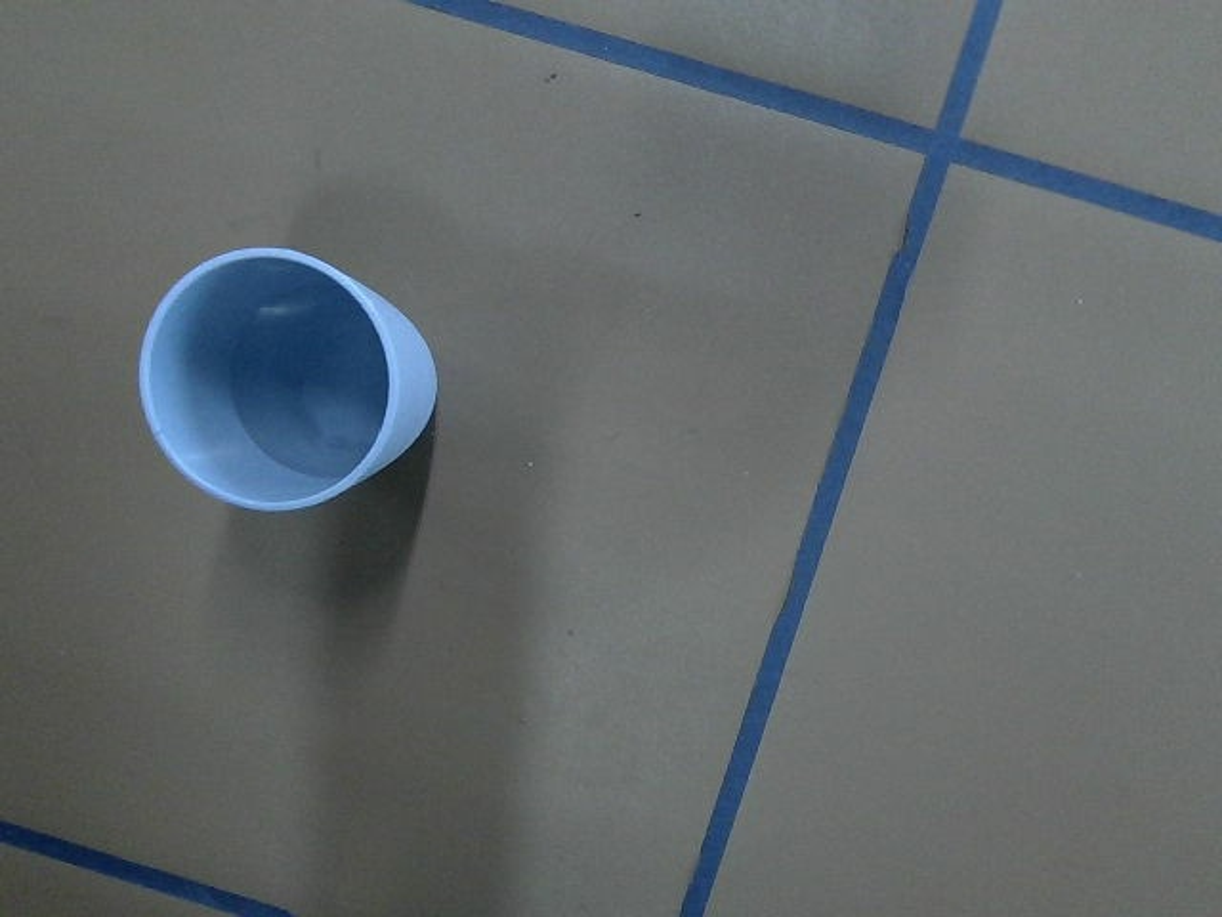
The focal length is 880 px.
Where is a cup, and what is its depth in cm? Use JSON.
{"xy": [287, 381], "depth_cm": 34.9}
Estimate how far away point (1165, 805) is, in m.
0.372
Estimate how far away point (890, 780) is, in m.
0.375
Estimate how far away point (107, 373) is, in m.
0.370
